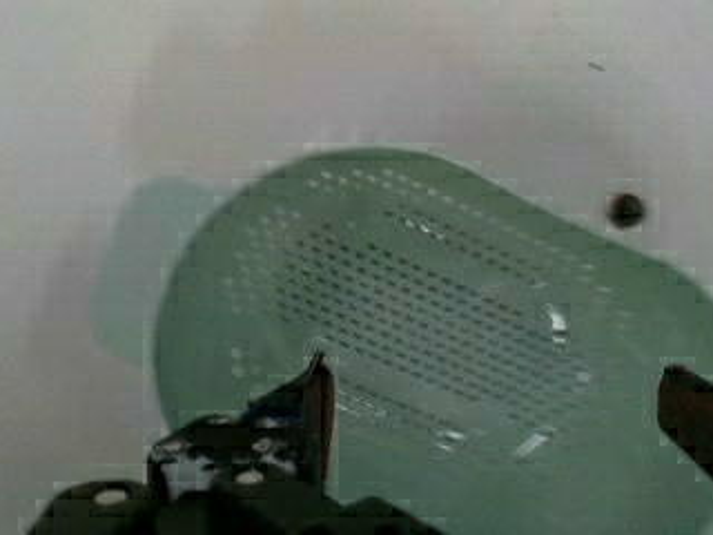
From where the picture was taken, the spot at pixel column 272, row 464 is about 11 centimetres away.
The depth of the spot at pixel column 141, row 500 is 10 centimetres.
The distance separating the spot at pixel column 272, row 464 and the spot at pixel column 141, row 500 is roughly 2 centimetres.
The range from the camera to the spot at pixel column 633, row 232 is 33 centimetres.
Along the camera's viewing axis, the spot at pixel column 286, row 500 is 10 centimetres out.
The Euclidean distance from the spot at pixel column 640, row 224 to the spot at pixel column 295, row 442 measures 26 centimetres.
